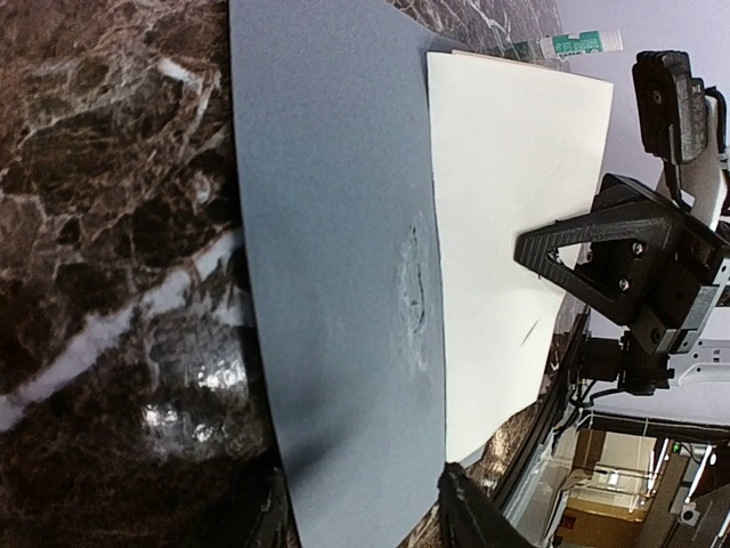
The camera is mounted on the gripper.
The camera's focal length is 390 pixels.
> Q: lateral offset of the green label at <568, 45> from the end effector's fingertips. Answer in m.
Right by 0.215 metres.
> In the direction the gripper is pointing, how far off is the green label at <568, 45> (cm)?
~32.1 centimetres.
